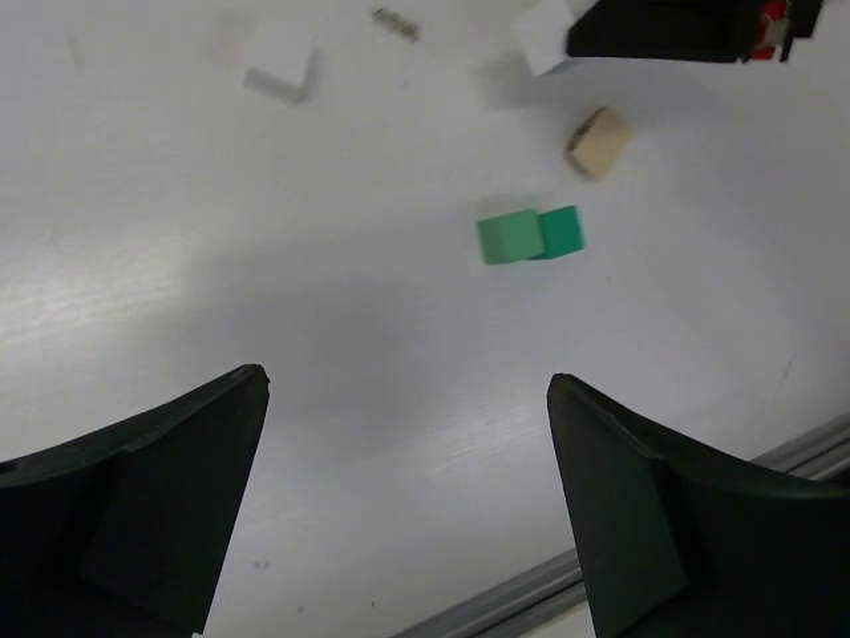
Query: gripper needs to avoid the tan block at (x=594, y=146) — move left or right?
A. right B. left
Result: B
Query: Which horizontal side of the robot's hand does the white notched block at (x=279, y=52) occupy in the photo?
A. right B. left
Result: B
